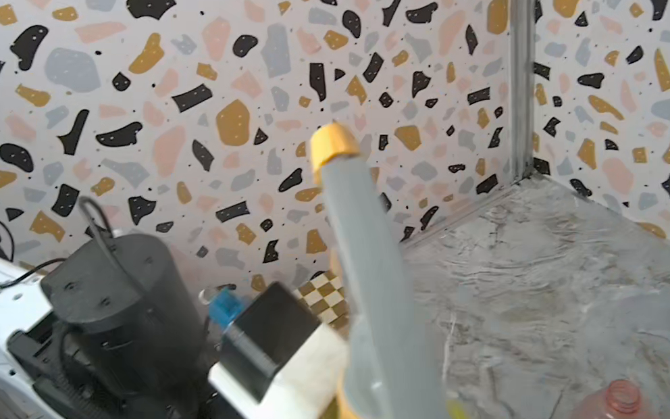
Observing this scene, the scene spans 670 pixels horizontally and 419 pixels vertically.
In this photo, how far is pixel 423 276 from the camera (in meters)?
0.777

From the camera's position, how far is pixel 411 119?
0.826 metres

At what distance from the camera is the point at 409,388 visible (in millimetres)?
98

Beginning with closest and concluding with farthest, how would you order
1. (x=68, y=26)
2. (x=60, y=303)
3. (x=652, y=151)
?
(x=60, y=303) → (x=68, y=26) → (x=652, y=151)

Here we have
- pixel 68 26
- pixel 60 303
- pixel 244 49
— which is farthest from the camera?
pixel 244 49

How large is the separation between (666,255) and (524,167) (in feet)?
1.058

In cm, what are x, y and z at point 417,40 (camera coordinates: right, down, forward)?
(13.9, -26.6, 76.6)

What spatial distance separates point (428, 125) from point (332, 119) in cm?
19.7

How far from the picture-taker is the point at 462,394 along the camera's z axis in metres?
0.596

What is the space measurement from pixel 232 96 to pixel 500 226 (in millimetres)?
516

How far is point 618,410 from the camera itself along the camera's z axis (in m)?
0.418

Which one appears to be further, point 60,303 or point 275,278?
point 275,278

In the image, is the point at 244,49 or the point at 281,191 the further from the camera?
the point at 281,191

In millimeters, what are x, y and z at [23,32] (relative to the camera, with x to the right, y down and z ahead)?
(-372, -196, 545)

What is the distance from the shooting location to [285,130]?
2.411ft

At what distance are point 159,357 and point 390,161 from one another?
0.658 metres

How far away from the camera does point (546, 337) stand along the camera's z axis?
631 mm

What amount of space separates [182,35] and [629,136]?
0.701 meters

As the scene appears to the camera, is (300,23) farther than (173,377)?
Yes

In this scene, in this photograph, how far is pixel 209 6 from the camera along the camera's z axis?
62.0 centimetres

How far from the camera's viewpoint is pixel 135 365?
229 millimetres

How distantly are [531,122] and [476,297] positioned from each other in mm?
392

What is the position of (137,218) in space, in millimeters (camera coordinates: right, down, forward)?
(-298, 13, 688)
